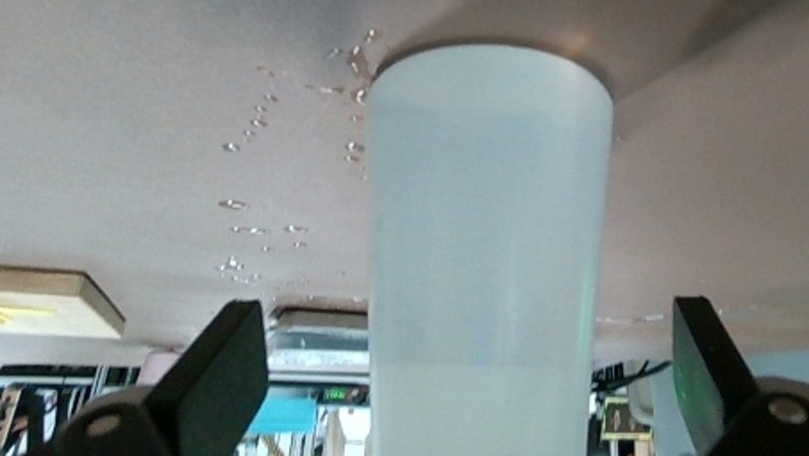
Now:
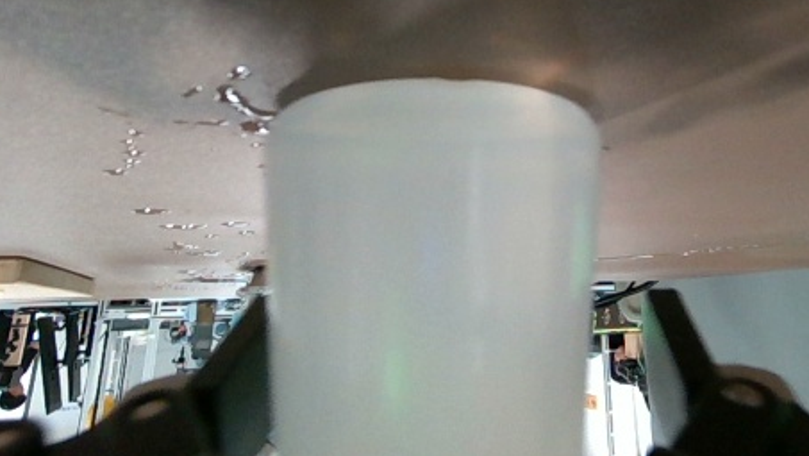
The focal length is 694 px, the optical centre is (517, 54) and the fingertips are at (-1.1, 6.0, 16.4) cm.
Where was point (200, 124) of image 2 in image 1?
[323, 91]
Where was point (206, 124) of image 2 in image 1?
[327, 91]
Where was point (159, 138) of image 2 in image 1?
[284, 106]
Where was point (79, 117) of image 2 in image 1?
[232, 77]
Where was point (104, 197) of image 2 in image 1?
[204, 182]
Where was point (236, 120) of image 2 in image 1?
[351, 87]
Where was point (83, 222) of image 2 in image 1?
[166, 220]
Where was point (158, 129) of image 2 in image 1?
[288, 95]
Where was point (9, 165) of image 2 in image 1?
[147, 133]
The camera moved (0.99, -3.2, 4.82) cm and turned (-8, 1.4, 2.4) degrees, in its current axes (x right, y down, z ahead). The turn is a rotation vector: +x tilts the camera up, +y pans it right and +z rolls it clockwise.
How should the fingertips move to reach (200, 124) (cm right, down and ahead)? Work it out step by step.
Match in image 1: (323, 91)
Lens distortion: small
With the camera's turn undone = (323, 91) rotated by (8, -1.4, -2.4) degrees = (304, 2)
Disparity in y = 2 - 124 = -122 px
Pixels from centre = 2 - 54 = -52 px
Depth = (focal length × move down - pixels from centre × move ahead) / disparity = (694 × (-3.2) - (-52) × 4.82) / (-122) = (-2220.8 - (-250.64)) / (-122) = -1970.16 / (-122) = 16.1 cm
Right of the camera = (x - centre x) × depth / focal length = (200 - 517) × 16.1 / 694 = -7.4 cm
Down from the camera = (y - centre y) × depth / focal length = (124 - 54) × 16.1 / 694 = 1.6 cm
From the fingertips = (right, down, depth) - fingertips = (-7.4, 1.6, 16.1) - (-1.1, 6.0, 16.4) = (-6.3, -4.4, -0.3) cm
Would the fingertips close on that exact spot? no
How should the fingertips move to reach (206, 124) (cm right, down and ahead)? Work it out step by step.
Match in image 1: (327, 91)
Lens distortion: small
With the camera's turn undone = (327, 91) rotated by (8, -1.4, -2.4) degrees = (308, 2)
Disparity in y = 2 - 124 = -122 px
Pixels from centre = 2 - 54 = -52 px
Depth = (focal length × move down - pixels from centre × move ahead) / disparity = (694 × (-3.2) - (-52) × 4.82) / (-122) = (-2220.8 - (-250.64)) / (-122) = -1970.16 / (-122) = 16.1 cm
Right of the camera = (x - centre x) × depth / focal length = (206 - 517) × 16.1 / 694 = -7.2 cm
Down from the camera = (y - centre y) × depth / focal length = (124 - 54) × 16.1 / 694 = 1.6 cm
From the fingertips = (right, down, depth) - fingertips = (-7.2, 1.6, 16.1) - (-1.1, 6.0, 16.4) = (-6.1, -4.4, -0.3) cm
Would the fingertips close on that exact spot? no
